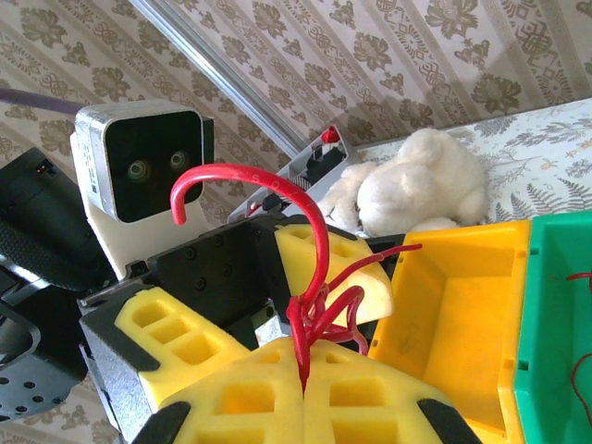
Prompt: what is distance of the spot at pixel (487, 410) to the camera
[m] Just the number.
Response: 0.299

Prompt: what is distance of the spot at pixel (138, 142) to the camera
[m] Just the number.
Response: 0.135

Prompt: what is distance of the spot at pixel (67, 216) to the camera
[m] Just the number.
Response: 0.188

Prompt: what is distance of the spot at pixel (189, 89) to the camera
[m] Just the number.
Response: 0.785

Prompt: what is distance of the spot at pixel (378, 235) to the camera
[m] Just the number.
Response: 0.449

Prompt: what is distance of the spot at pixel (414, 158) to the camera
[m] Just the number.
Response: 0.395

